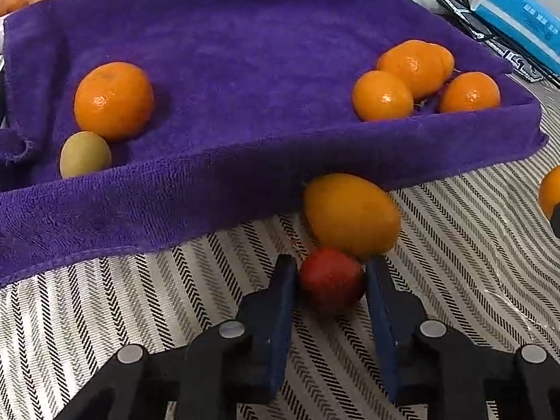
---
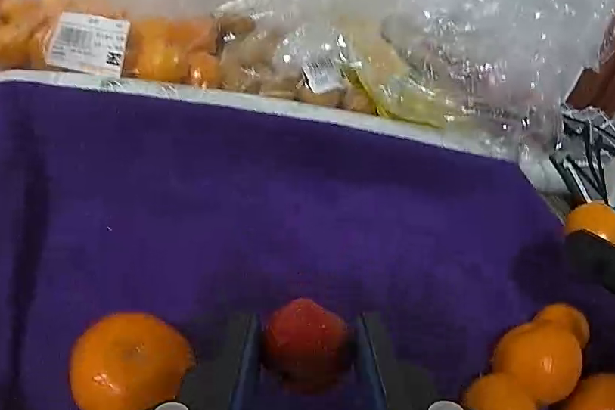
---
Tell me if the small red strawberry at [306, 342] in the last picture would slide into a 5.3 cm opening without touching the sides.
Yes.
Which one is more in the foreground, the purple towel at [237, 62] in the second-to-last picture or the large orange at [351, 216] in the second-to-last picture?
Between the purple towel at [237, 62] in the second-to-last picture and the large orange at [351, 216] in the second-to-last picture, the one closer to the camera is the large orange.
